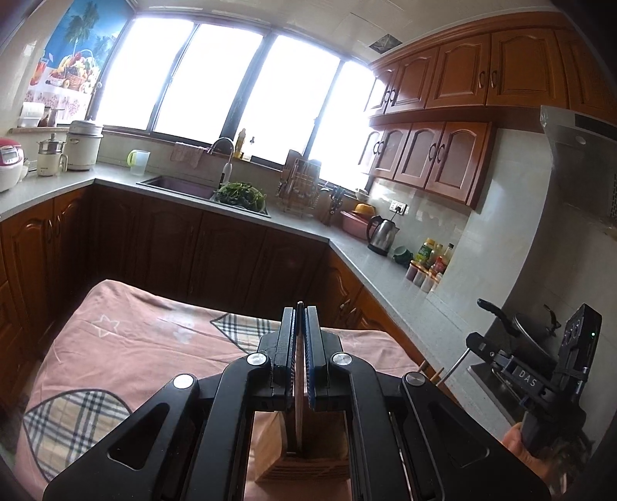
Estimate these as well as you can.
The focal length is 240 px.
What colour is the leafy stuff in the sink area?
The leafy stuff is green.
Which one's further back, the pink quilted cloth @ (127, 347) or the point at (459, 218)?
The point at (459, 218) lies farther out.
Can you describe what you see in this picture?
A kitchen with cabinets, a long counter holding a sink and various kitchen items, bright windows, a cloth-covered surface in front, and dark gripper jaws at the bottom edge.
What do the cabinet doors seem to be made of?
Brown wood
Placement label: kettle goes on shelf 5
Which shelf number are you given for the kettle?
Shelf 5
